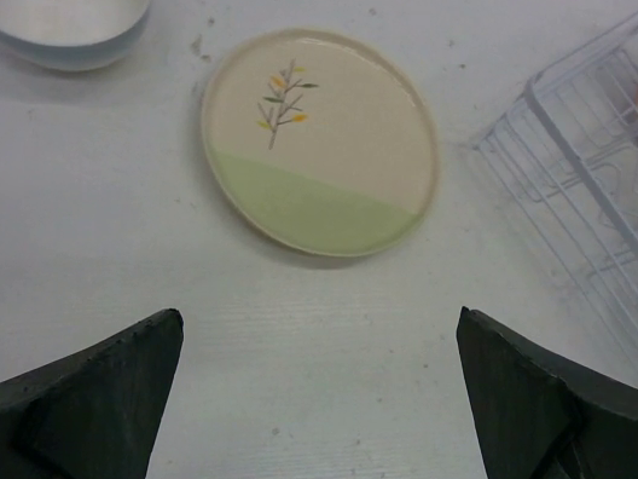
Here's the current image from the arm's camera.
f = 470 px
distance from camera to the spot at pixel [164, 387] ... 13 cm
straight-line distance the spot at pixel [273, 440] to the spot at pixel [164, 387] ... 23 cm
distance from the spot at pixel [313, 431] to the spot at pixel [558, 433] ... 30 cm
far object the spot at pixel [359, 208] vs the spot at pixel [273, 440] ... the spot at pixel [359, 208]
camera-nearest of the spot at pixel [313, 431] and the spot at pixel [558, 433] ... the spot at pixel [558, 433]
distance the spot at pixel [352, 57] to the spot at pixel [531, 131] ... 21 cm
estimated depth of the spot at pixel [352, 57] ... 44 cm
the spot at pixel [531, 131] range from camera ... 50 cm
